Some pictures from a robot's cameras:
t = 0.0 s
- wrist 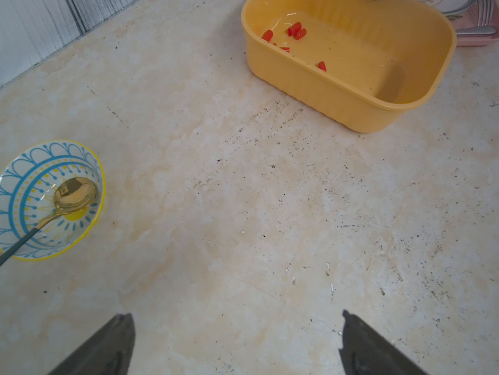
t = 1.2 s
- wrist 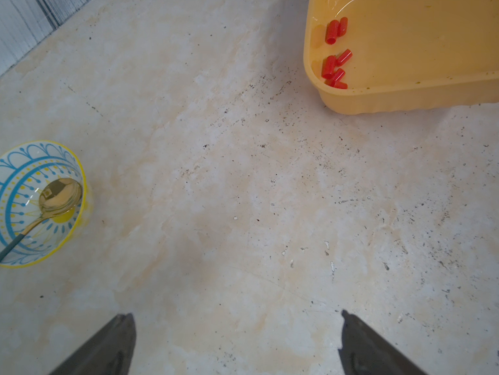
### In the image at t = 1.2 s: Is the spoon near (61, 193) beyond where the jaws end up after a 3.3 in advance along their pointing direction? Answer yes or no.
yes

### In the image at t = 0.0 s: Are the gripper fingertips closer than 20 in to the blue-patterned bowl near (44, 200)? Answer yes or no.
yes

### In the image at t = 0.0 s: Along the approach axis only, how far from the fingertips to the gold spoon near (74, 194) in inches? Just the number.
6.4

